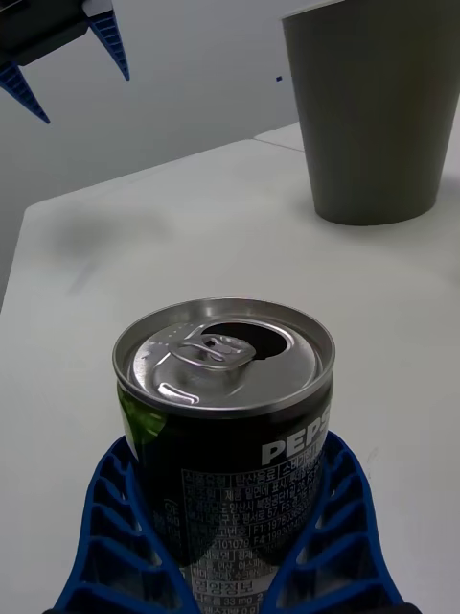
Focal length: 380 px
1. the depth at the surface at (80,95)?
approximately 110 cm
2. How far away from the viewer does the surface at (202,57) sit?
approximately 113 cm
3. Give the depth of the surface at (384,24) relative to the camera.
approximately 33 cm
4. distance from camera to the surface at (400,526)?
approximately 18 cm
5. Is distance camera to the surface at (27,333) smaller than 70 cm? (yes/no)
yes
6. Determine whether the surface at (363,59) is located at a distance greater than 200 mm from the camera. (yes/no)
yes
